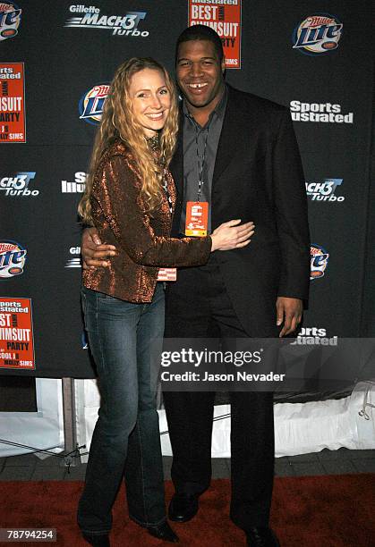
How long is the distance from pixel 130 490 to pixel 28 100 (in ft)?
6.35

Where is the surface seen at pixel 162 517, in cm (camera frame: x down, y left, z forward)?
(105, 11, 245)

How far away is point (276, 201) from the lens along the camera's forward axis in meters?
2.34

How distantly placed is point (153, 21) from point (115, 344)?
5.55 feet

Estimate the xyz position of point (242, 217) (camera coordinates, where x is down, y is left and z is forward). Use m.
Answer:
(-0.23, -0.23, 2.34)

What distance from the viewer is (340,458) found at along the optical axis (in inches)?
126

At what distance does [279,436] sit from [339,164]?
5.14ft

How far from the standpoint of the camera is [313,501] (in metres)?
2.74

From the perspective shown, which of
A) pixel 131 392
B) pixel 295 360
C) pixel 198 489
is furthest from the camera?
pixel 295 360

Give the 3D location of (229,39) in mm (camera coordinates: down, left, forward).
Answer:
(-1174, -211, 2863)

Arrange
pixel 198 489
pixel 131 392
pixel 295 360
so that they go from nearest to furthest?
pixel 131 392 < pixel 198 489 < pixel 295 360

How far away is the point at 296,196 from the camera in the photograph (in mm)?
2309

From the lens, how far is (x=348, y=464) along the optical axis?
314 cm

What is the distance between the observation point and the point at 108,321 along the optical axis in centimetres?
209

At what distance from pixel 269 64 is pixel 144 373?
1.69 m

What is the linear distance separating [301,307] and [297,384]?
102 cm

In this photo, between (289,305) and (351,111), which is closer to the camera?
(289,305)

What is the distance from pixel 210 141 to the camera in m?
2.37

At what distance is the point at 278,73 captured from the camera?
291 centimetres

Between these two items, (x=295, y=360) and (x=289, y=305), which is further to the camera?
(x=295, y=360)

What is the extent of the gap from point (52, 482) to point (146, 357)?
115 cm

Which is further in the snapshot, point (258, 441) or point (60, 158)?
point (60, 158)

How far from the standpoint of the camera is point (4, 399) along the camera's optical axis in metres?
4.11
